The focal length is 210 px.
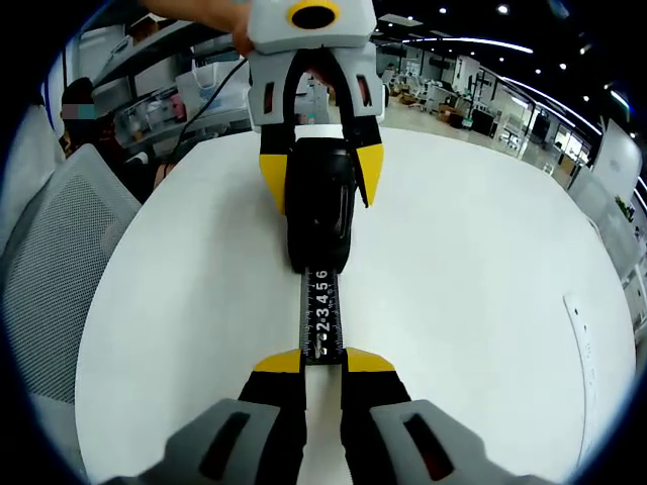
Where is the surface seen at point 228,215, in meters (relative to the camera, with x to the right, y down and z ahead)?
(-0.105, -0.036, 0.210)

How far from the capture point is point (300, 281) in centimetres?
16.0

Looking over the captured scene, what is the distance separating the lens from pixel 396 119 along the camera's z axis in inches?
120.57

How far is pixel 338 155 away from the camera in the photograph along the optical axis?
0.402ft

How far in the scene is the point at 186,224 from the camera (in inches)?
7.96

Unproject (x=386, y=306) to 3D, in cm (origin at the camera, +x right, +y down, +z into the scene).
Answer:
(4.3, 4.1, 14.7)

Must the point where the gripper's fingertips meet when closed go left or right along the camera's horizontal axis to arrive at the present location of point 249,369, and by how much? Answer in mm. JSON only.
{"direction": "left", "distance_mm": 54}

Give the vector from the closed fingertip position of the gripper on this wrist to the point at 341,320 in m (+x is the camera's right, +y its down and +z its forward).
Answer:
(0.005, -0.017, 0.003)

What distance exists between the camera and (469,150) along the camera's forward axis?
384 mm

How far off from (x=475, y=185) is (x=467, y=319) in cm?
24.2

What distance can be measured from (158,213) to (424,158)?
0.415 meters

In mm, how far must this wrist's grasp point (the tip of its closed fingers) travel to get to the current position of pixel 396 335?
44

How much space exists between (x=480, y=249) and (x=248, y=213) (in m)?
0.248

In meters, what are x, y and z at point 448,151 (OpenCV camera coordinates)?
(0.248, -0.201, 0.355)

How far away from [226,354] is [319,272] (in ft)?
0.286

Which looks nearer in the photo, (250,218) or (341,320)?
(341,320)

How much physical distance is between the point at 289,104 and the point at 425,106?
17.930 ft

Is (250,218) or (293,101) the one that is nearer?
(293,101)

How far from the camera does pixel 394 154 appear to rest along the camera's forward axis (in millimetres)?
314

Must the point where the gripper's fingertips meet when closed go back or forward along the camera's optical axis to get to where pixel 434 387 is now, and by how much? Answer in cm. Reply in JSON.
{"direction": "back", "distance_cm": 1.9}

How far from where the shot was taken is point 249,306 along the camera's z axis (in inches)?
5.71

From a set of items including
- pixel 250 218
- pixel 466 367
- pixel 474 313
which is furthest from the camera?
pixel 250 218

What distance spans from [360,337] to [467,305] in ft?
0.310

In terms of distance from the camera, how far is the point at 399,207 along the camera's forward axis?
0.723 ft

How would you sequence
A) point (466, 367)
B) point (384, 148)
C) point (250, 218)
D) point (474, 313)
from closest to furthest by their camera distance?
point (466, 367)
point (474, 313)
point (250, 218)
point (384, 148)

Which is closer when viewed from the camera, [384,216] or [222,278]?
[222,278]

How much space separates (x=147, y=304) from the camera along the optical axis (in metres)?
0.137
